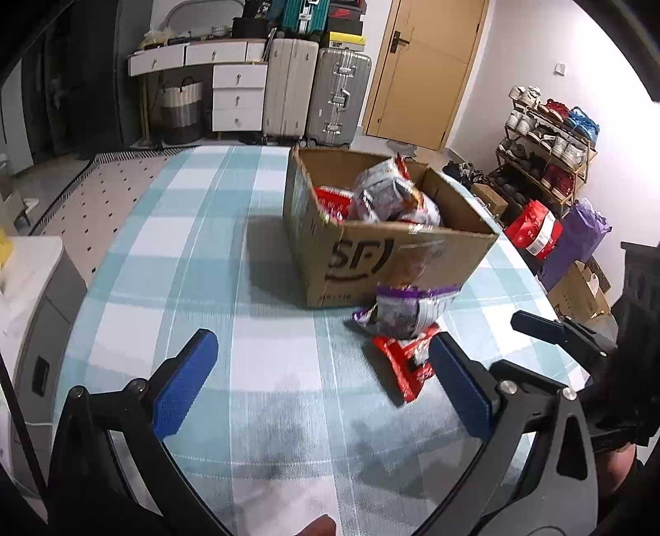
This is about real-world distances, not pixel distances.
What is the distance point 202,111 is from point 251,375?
232.4 cm

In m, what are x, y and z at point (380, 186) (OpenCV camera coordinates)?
(0.075, -0.097, 0.323)

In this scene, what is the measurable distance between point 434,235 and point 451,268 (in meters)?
0.084

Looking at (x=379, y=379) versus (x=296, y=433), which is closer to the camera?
(x=296, y=433)

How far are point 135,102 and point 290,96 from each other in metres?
1.517

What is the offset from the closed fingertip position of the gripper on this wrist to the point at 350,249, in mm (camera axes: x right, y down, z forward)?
(24, -44, 107)

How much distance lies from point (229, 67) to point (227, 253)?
1.931 metres

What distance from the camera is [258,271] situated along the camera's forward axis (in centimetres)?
33.2

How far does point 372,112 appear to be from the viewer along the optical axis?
2.543 meters

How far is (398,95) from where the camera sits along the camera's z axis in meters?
2.402

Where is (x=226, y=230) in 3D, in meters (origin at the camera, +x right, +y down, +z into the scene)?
(-0.153, -0.044, 0.376)

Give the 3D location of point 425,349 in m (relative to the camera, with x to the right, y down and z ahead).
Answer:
(0.110, 0.099, 0.249)

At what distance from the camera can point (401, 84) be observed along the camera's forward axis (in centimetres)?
229.5

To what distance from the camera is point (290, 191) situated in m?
0.343

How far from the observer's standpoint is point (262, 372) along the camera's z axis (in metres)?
0.238

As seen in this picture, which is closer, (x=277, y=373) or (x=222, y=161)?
(x=277, y=373)

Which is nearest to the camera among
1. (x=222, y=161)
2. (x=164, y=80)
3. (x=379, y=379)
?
(x=379, y=379)

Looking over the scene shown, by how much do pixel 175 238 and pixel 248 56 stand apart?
6.218 feet

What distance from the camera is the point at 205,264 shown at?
12.69 inches

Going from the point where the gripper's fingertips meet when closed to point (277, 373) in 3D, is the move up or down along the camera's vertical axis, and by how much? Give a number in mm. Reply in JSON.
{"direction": "down", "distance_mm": 85}

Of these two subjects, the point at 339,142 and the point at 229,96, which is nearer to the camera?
the point at 229,96

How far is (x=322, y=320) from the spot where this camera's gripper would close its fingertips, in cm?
17.2

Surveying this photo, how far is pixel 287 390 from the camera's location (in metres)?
0.230

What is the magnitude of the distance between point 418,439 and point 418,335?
0.401 feet

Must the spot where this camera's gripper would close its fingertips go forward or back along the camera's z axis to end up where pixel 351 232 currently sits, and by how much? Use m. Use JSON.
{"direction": "forward", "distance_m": 0.092}

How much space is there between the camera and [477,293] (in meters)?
0.378

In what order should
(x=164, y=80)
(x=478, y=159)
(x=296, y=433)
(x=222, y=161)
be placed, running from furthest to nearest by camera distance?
(x=478, y=159) → (x=164, y=80) → (x=222, y=161) → (x=296, y=433)
